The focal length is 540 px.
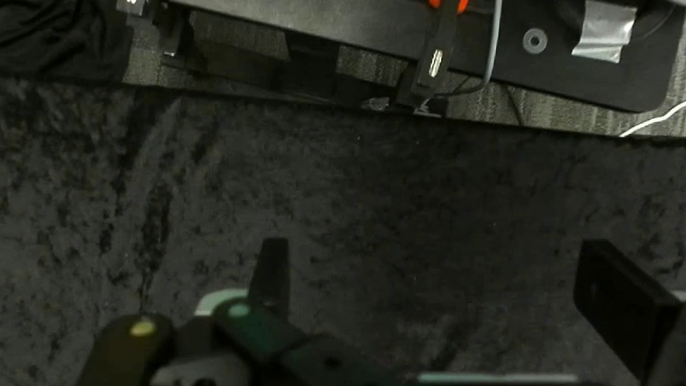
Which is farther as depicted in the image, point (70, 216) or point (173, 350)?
point (70, 216)

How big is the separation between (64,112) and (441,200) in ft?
0.924

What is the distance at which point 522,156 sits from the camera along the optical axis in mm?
398

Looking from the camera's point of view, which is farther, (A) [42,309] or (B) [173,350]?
(A) [42,309]

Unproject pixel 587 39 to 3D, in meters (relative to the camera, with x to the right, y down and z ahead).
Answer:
(0.195, -0.123, 0.431)

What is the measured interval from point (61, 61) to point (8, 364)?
1037 mm

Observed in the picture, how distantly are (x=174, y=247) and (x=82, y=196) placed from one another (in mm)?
76

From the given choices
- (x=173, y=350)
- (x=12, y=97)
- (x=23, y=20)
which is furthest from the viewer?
(x=23, y=20)

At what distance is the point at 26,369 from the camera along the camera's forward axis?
391mm

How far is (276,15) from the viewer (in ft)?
1.400

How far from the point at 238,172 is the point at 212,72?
35.41 inches

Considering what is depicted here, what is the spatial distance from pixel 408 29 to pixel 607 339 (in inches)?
13.13

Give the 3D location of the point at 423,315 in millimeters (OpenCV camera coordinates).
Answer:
(59, 90, 400)

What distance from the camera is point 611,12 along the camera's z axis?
43.1 cm

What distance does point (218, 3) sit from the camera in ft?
1.392

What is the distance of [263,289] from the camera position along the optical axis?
0.414 feet

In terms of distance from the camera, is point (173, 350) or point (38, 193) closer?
point (173, 350)

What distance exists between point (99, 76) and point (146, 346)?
1.299 meters

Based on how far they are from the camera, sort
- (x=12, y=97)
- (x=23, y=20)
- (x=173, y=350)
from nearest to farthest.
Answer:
1. (x=173, y=350)
2. (x=12, y=97)
3. (x=23, y=20)

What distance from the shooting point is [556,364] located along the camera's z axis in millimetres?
404

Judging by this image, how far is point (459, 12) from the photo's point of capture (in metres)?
0.415

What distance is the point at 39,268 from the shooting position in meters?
0.389

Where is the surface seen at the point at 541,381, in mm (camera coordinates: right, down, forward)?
(35, 34, 97)
